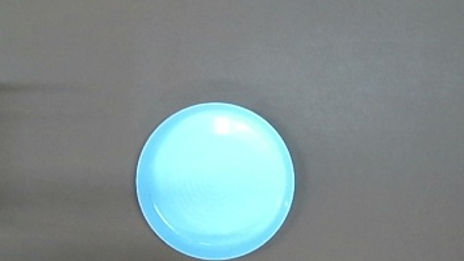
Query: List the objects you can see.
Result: A round light blue plate
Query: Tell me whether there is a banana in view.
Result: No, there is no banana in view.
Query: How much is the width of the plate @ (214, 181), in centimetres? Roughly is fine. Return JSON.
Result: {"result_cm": 19}
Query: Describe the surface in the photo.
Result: It is a plain, smooth grey surface.
